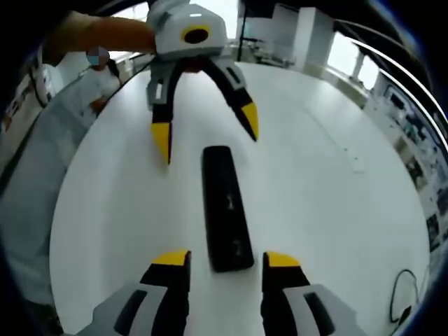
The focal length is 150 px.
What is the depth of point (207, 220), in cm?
14.6
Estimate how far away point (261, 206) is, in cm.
16.5
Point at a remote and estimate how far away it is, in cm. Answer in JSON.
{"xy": [224, 204], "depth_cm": 15.0}
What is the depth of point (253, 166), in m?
0.197
